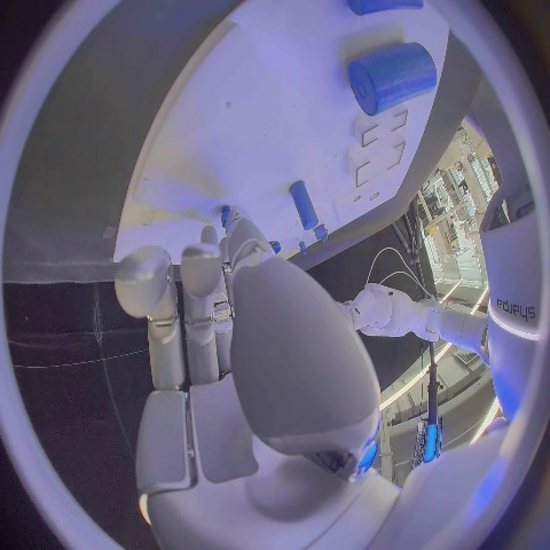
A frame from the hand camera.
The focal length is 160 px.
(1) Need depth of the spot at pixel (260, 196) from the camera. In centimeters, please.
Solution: about 16.3cm
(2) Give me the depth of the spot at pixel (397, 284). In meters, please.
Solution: about 0.629m
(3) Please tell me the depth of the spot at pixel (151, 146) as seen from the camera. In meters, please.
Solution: about 0.067m
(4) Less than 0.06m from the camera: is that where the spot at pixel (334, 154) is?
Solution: no
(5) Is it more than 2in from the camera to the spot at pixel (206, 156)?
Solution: yes
